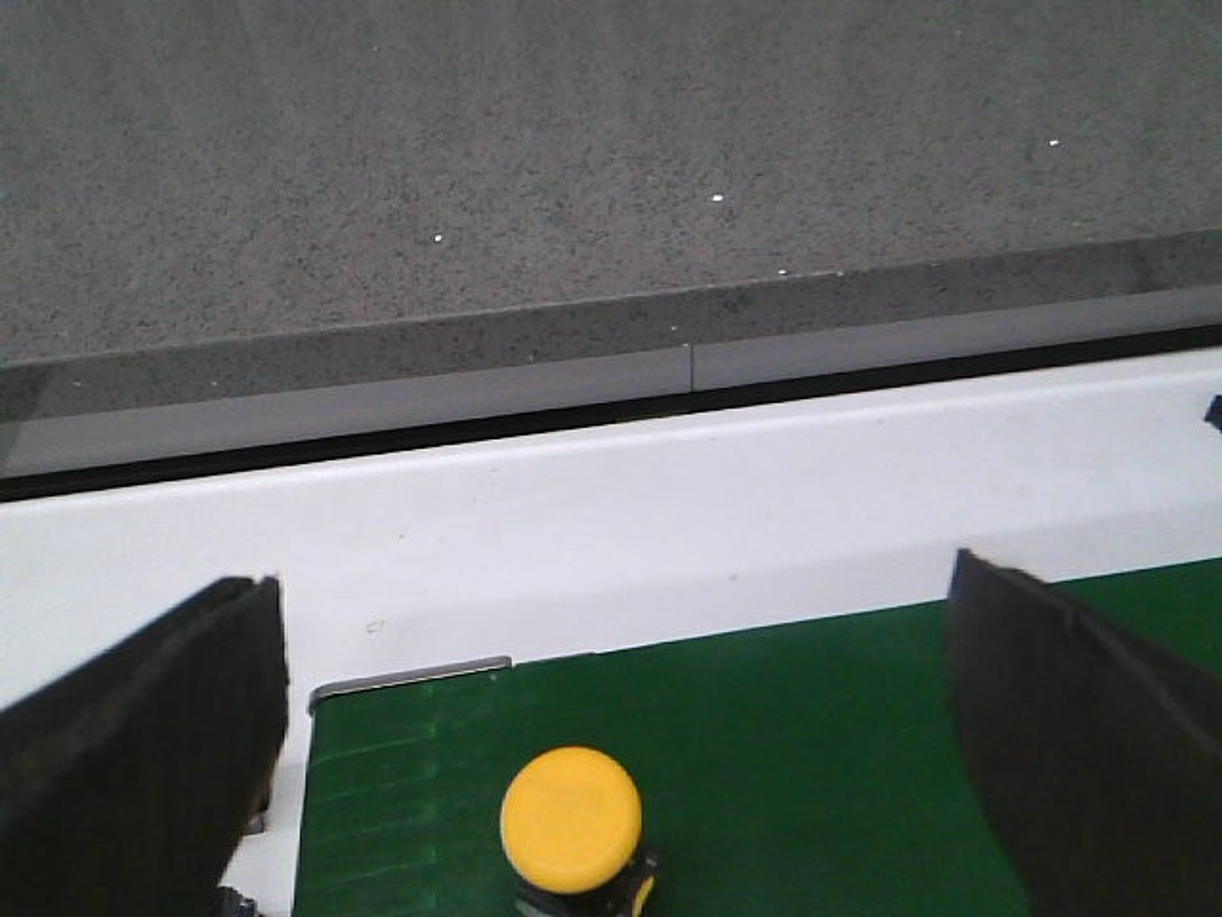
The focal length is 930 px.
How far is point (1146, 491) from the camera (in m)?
0.483
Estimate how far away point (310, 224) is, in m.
0.540
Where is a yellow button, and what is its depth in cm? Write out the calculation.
Pixel: (569, 810)
Endpoints: (501, 820), (640, 820)
Size in pixels = 640 - 501 = 139 px
Physical size: about 3.7 cm
Distance from the camera = focal length * physical size / size in pixels = 930 * 3.7 / 139 = 24.8 cm
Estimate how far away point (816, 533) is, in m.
0.479
